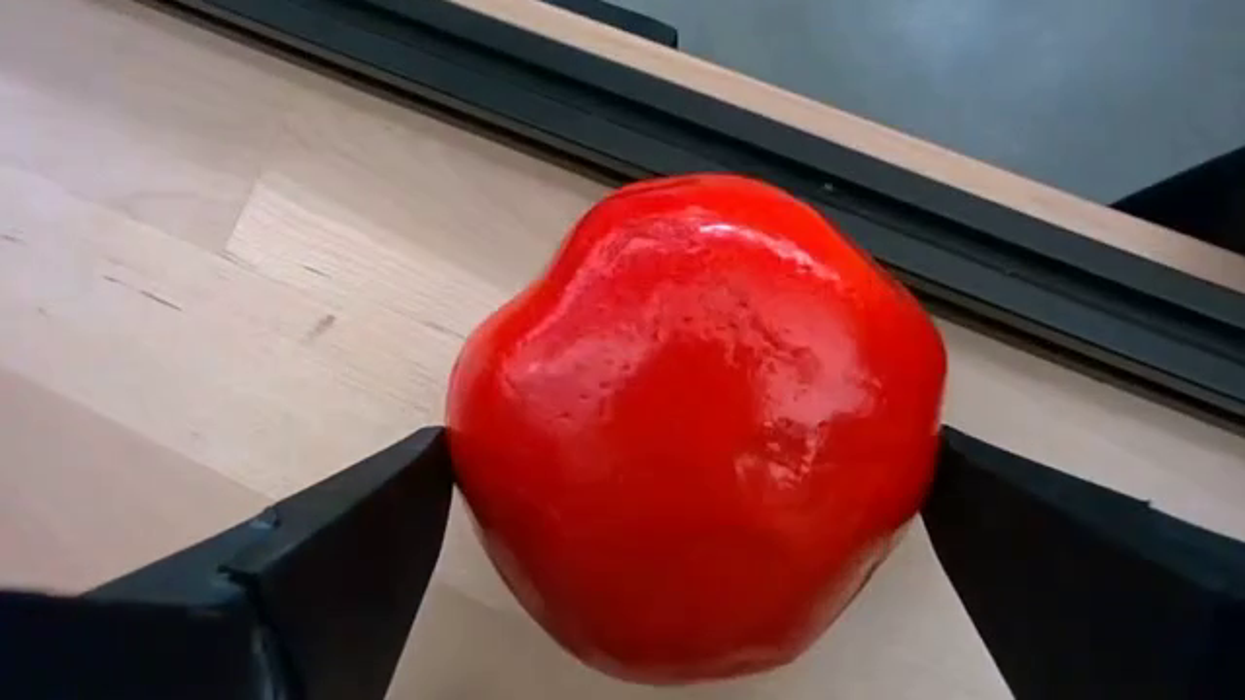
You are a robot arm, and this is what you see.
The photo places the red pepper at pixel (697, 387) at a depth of 0.084 m.
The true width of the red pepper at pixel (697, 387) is 0.073 m.
